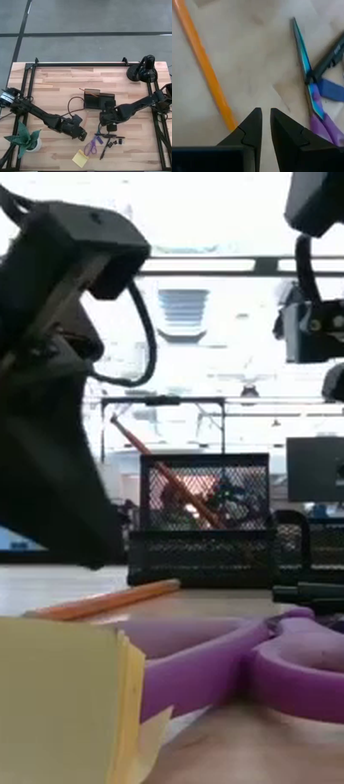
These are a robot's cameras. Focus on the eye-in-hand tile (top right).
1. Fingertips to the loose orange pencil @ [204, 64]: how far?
2.3 in
